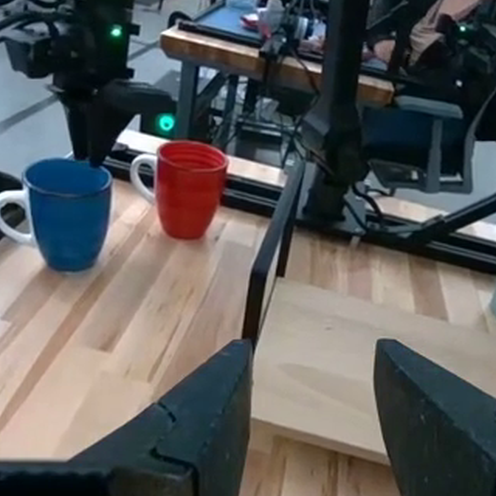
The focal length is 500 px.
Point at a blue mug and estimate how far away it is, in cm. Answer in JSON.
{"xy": [62, 199], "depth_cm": 49.0}
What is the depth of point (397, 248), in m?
0.751
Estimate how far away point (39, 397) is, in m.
0.417
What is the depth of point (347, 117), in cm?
64.7
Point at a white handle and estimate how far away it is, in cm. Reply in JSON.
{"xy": [17, 199], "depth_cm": 50.9}
